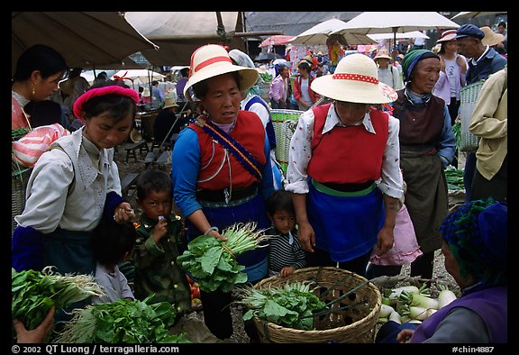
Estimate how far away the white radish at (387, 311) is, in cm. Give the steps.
Edges: (380, 310), (394, 310)
Real span ≈ 10.2 cm
Apparent span = 394 - 380 = 14 px
Focal length ≈ 440 px
Distance from the camera = focal length × real span / apparent span = 440 × 10.2 / 14 = 320.6 cm
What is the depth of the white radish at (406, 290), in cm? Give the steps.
Edges: (388, 297), (419, 289)
Real span ≈ 24.3 cm
Apparent span = √((419 - 388)² + (297 - 289)²) = 32 px
Distance from the camera = focal length × real span / apparent span = 440 × 24.3 / 32 = 334.1 cm
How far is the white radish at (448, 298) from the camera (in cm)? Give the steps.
Edges: (438, 308), (456, 296)
Real span ≈ 15.7 cm
Apparent span = √((456 - 438)² + (308 - 296)²) = 22 px
Distance from the camera = focal length × real span / apparent span = 440 × 15.7 / 22 = 314.0 cm
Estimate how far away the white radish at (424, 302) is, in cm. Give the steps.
Edges: (411, 299), (438, 304)
Real span ≈ 20.4 cm
Apparent span = √((438 - 411)² + (304 - 299)²) = 27 px
Distance from the camera = focal length × real span / apparent span = 440 × 20.4 / 27 = 332.4 cm
